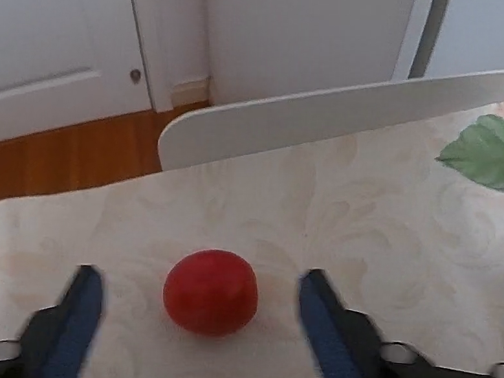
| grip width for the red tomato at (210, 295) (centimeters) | 3.2 |
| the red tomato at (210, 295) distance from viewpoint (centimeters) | 12.6 |
